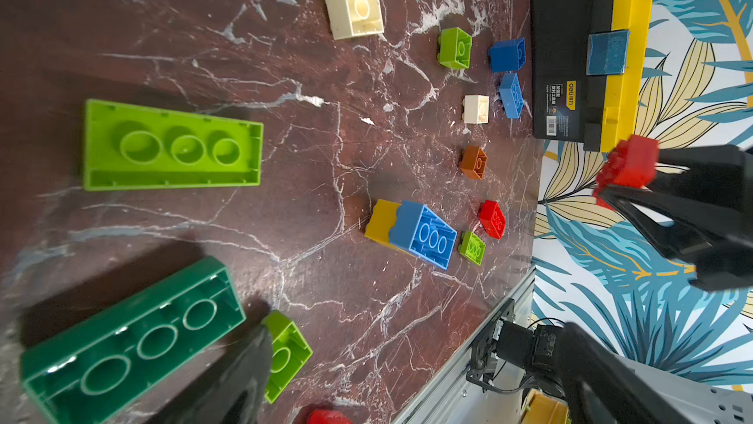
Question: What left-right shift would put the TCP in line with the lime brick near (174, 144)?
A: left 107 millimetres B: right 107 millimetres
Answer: A

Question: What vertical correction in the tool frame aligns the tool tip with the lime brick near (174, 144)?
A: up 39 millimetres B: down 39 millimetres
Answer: A

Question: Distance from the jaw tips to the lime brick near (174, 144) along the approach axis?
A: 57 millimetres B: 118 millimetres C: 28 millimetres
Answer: A

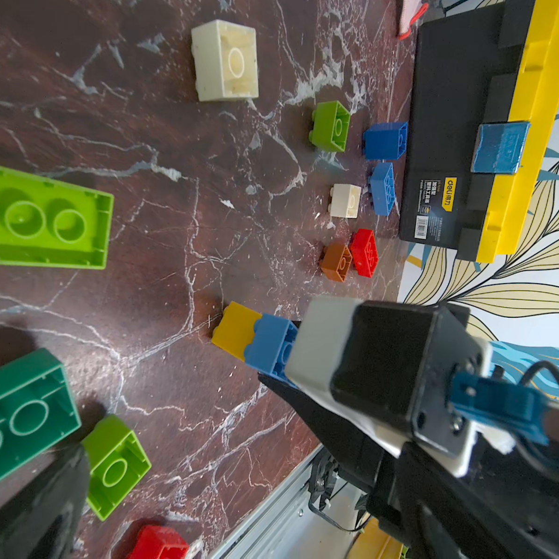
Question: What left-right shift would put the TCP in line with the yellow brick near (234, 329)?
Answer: left 6 millimetres

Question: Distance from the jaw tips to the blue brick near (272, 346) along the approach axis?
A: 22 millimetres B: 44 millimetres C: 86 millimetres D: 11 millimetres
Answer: C

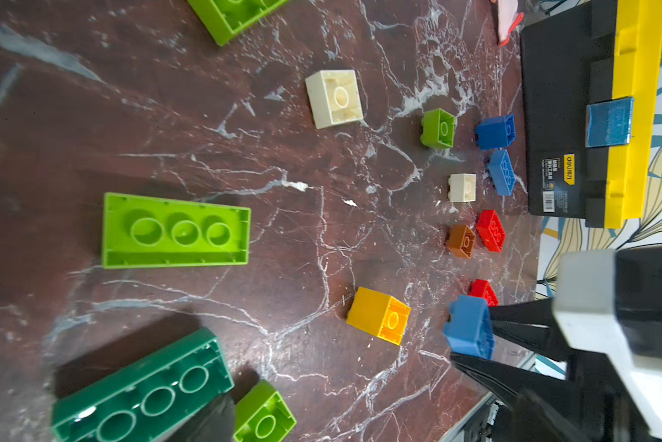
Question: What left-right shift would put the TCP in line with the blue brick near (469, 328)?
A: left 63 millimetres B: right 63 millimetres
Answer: B

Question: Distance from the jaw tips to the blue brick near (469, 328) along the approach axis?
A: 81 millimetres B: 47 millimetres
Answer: A

